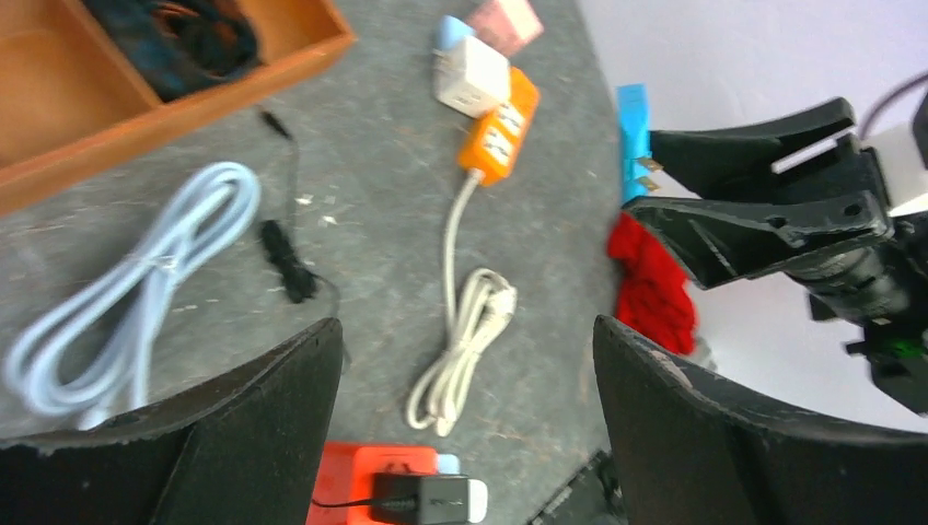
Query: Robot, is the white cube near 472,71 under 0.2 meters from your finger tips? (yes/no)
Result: no
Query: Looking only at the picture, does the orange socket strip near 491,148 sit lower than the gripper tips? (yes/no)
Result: no
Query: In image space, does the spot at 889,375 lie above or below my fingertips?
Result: below
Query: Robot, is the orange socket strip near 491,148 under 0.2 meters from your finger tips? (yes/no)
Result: no
